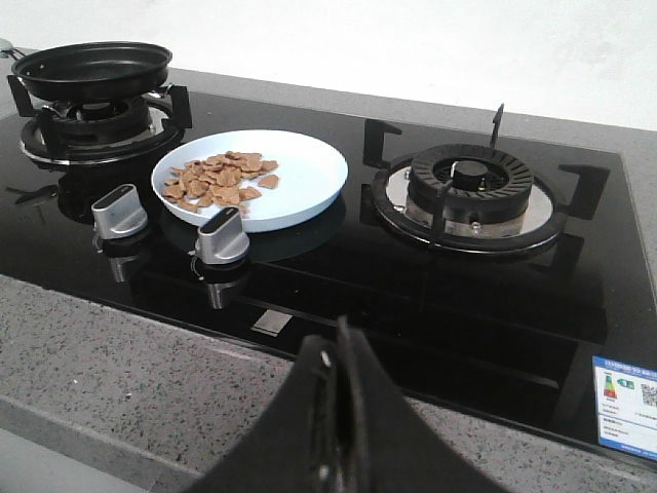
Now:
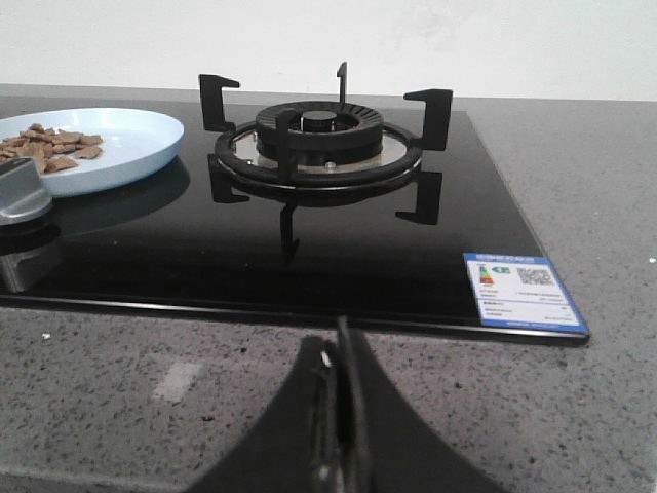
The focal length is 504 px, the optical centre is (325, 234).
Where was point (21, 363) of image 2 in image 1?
[237, 397]
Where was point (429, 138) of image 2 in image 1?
[577, 206]
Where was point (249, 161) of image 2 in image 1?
[402, 208]
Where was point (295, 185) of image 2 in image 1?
[441, 244]
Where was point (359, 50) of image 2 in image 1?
[516, 70]
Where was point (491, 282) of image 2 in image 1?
[614, 397]
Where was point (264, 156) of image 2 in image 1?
[415, 203]
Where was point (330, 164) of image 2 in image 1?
[475, 225]
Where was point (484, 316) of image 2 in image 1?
[601, 435]
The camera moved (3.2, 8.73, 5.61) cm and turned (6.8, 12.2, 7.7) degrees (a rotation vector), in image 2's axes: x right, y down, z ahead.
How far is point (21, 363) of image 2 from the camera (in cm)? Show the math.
Match in image 1: (237, 397)
Lens distortion: small
With the camera's turn undone = (237, 397) rotated by (-6.8, -12.2, -7.7) degrees = (143, 498)
Parallax in y = 498 − 363 = 135 px
Pixels from centre = 498 − 234 = 264 px
Depth = (focal length × move down − pixels from centre × move ahead) ÷ parallax = (504 × 8.73 − 264 × 5.61) ÷ 135 = (4399.92 − 1481.04) ÷ 135 = 2918.88 ÷ 135 = 21.6 cm
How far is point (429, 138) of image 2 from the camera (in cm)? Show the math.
Match in image 1: (577, 206)
Lens distortion: small
With the camera's turn undone = (577, 206) rotated by (-6.8, -12.2, -7.7) degrees = (452, 242)
Parallax in y = 242 − 138 = 104 px
Pixels from centre = 242 − 234 = 8 px
Depth = (focal length × move down − pixels from centre × move ahead) ÷ parallax = (504 × 8.73 − 8 × 5.61) ÷ 104 = (4399.92 − 44.88) ÷ 104 = 4355.04 ÷ 104 = 41.9 cm
